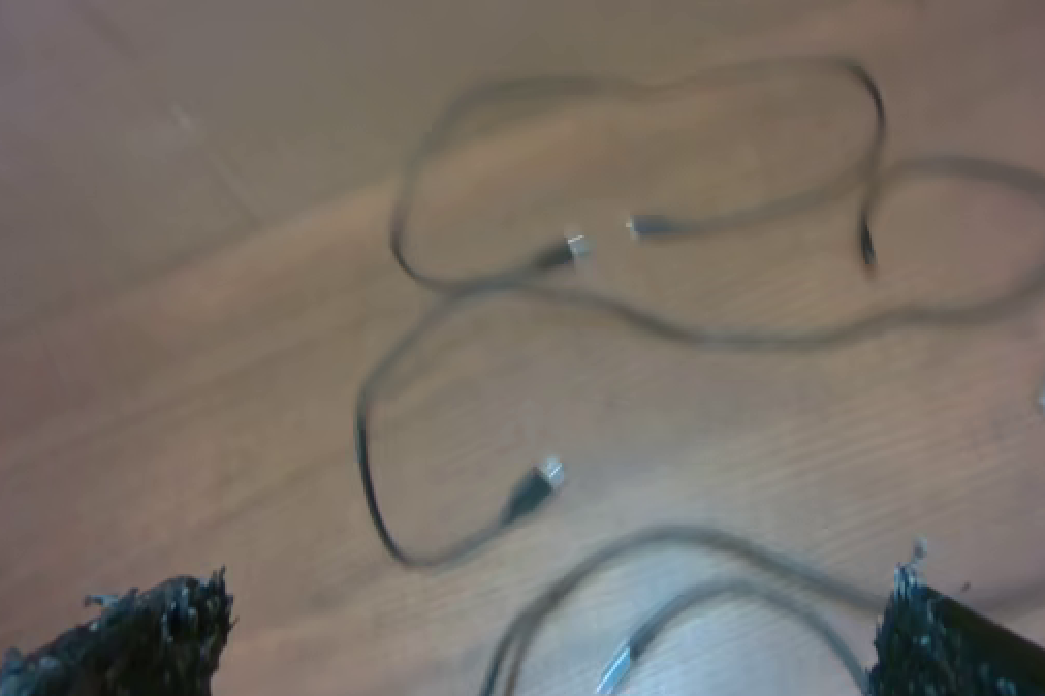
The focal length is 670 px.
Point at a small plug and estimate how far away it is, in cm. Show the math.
Position in the image: (537, 486)
Edges: (502, 523), (560, 464)
Size in pixels = √((560 - 502)² + (523 - 464)²) = 83 px
Physical size ≈ 5.0 cm
Depth = focal length × physical size / size in pixels = 670 × 5.0 / 83 = 40.4 cm
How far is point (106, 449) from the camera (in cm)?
51.3
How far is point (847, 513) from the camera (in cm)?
36.3
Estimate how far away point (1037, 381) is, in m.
0.378
